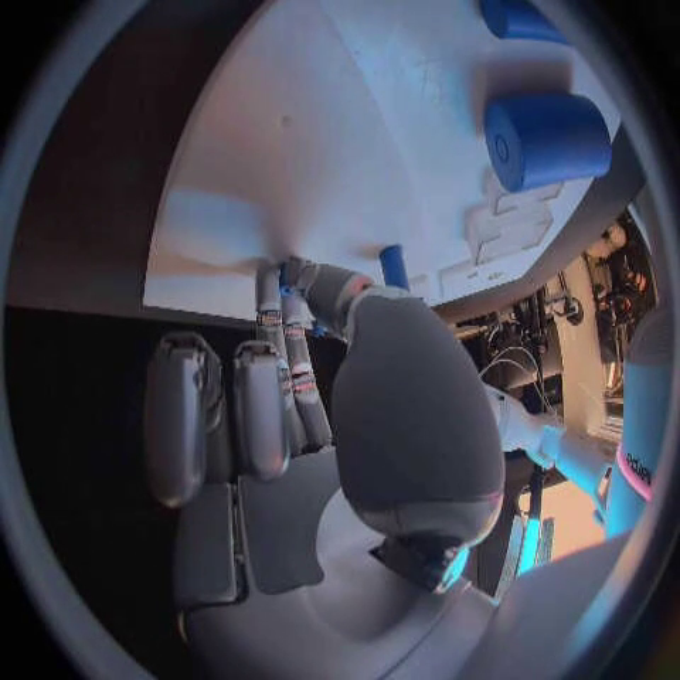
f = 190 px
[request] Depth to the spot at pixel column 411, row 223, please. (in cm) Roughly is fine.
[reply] About 12 cm from the camera.
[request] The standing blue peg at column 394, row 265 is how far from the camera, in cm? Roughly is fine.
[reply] Maybe 12 cm.
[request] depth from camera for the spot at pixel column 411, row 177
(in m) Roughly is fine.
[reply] Somewhere near 0.08 m.
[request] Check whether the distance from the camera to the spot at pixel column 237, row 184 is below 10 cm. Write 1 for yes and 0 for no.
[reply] 1
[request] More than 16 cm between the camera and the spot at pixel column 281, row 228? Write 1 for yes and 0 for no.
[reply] 0
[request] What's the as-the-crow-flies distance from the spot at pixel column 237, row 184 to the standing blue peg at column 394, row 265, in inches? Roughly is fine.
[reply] Around 4 in, point to point.
